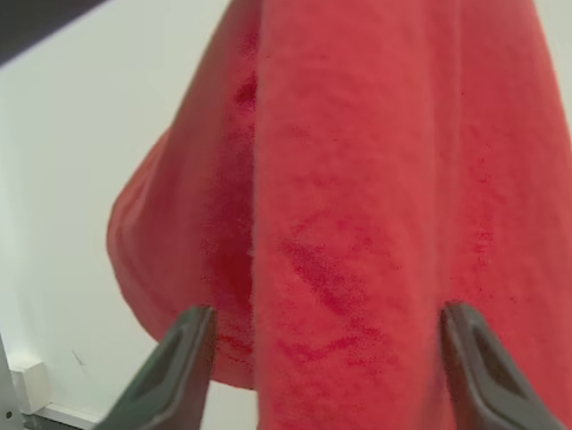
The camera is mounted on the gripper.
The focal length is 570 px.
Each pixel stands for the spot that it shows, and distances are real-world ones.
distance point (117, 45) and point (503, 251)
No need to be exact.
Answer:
71 cm
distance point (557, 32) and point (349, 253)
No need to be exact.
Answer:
50 cm
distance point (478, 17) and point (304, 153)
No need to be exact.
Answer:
7 cm
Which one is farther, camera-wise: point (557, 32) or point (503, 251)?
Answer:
point (557, 32)
